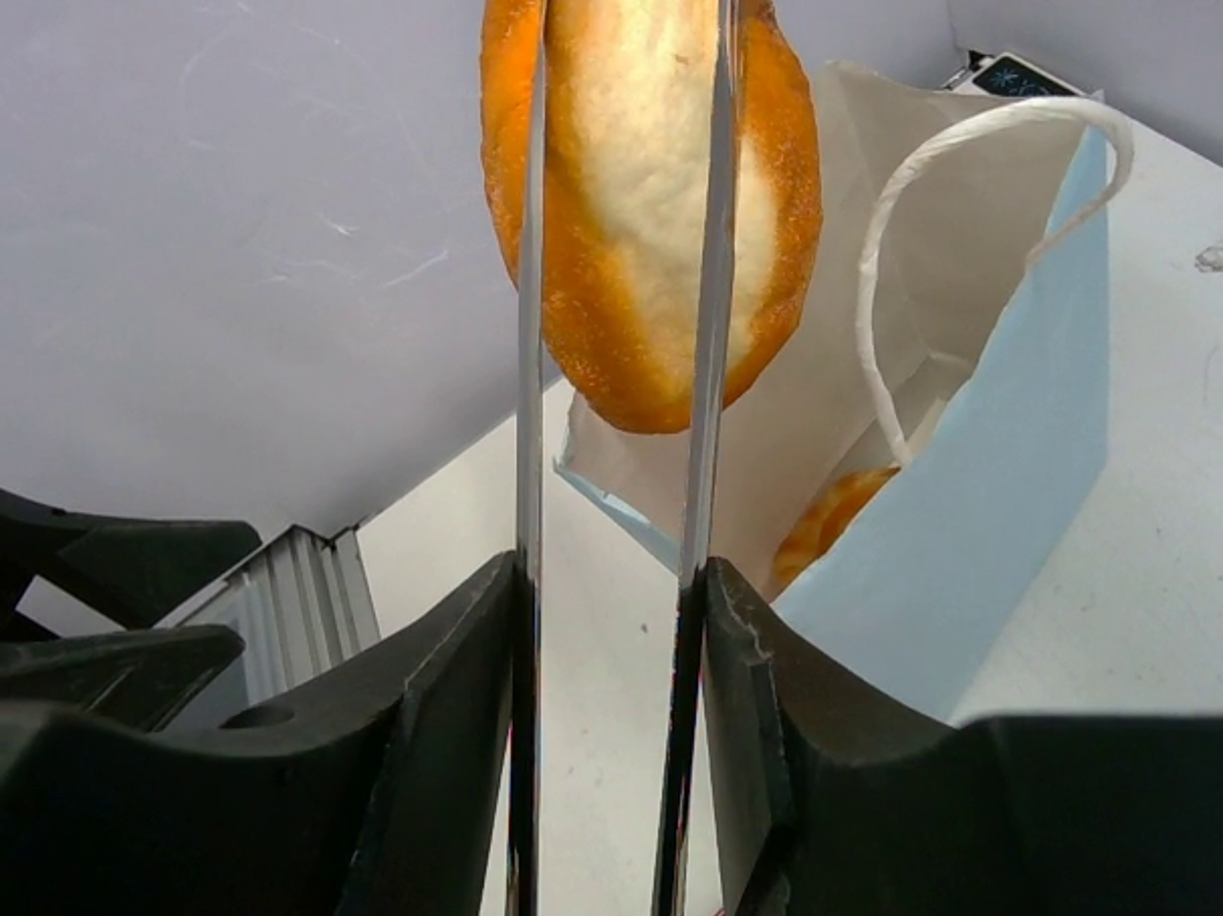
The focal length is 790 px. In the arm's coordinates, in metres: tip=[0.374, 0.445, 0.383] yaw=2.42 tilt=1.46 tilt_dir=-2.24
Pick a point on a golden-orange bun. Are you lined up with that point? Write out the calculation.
Golden-orange bun: at (828, 519)
Where the gripper would land, going straight down: (913, 841)
Error right in the image ≈ -0.008 m
Error up in the image ≈ 0.158 m
Image right, in the arm's axes = (cos(yaw), sin(yaw)) = (cos(2.42), sin(2.42)) = (-0.751, 0.661)
Image up, in the arm's axes = (-sin(yaw), cos(yaw)) = (-0.661, -0.751)
Move = error right * image right + error up * image up = -0.008 * (-0.751, 0.661) + 0.158 * (-0.661, -0.751) = (-0.098, -0.124) m
New position = tip + move = (0.374, 0.445) + (-0.098, -0.124) = (0.276, 0.321) m
Distance to move = sqrt((-0.098)^2 + (-0.124)^2) = 0.158 m
Lined up (within 0.02 m)? 0.158 >= 0.02, so no
